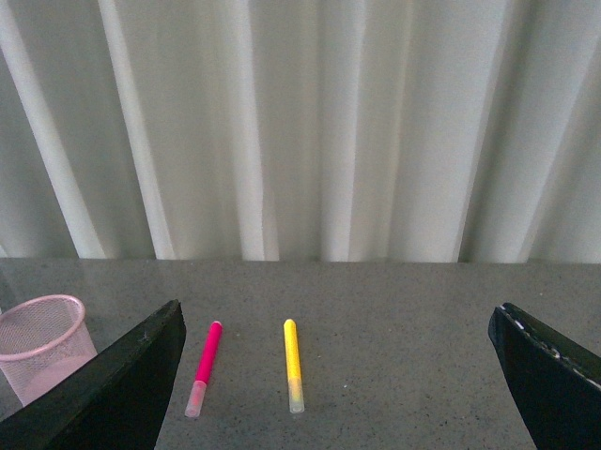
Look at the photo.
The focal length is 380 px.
After a horizontal flip of this photo, the gripper would be on which side of the cup: left or right?
left
Moving the cup which way, right or left, would make it less off-centre in the picture?
right
